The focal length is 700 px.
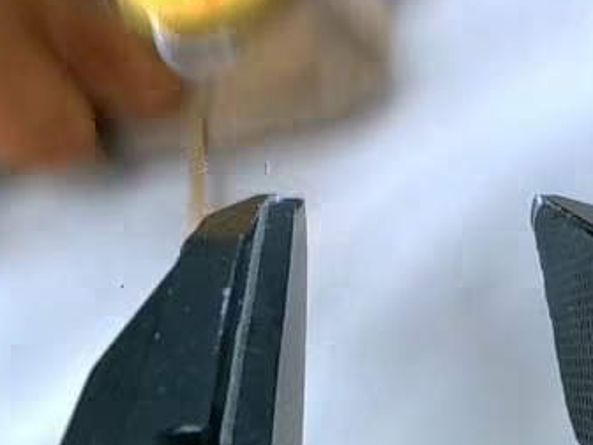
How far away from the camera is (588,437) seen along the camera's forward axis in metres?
0.082

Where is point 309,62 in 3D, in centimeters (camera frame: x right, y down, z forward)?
(0.4, -4.7, 20.2)

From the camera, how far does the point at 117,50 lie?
18.7cm

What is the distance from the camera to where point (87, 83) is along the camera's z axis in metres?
0.186

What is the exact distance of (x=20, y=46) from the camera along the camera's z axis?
0.171 m

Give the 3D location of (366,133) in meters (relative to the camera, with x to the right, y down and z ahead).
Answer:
(0.022, -0.028, 0.217)

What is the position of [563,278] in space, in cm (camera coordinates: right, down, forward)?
(3.5, 0.7, 9.0)

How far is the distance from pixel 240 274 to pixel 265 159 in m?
0.146

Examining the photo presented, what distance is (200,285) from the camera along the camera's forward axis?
0.071 meters

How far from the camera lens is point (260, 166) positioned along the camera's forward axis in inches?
8.45

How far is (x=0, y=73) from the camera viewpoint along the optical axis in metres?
0.169

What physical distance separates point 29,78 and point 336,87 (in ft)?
0.281

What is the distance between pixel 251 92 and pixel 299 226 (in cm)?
12.0

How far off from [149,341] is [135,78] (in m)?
0.138

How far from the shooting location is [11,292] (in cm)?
19.9

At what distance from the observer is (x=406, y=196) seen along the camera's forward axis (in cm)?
20.0
